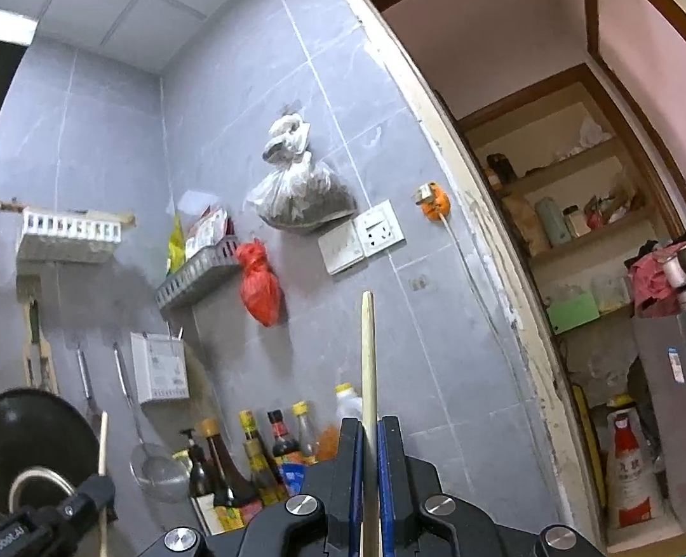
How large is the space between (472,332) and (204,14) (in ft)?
4.580

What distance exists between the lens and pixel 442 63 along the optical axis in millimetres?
1811

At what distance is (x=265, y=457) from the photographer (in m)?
0.764

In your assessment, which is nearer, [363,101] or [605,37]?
[363,101]

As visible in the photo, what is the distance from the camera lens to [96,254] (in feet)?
2.588

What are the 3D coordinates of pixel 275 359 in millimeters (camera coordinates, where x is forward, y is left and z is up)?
(856, 153, -179)

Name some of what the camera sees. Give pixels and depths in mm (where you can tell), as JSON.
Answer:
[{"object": "paler chopstick", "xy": [368, 360]}, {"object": "doorway", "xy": [653, 221], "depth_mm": 1460}]

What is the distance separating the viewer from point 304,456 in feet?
2.430

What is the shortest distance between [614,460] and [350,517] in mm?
1660

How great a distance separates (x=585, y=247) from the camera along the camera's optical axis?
167.4 cm

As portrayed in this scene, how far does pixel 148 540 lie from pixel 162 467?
17.3 centimetres

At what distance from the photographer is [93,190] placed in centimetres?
89.5

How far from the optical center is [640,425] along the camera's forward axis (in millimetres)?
1166

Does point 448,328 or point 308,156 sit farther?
point 308,156

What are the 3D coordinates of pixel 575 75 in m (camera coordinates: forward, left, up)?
(1.604, -1.199, 1.130)

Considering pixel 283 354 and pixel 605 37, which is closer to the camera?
pixel 283 354

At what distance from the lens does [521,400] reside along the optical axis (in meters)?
0.583

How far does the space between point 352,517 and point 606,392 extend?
1851mm
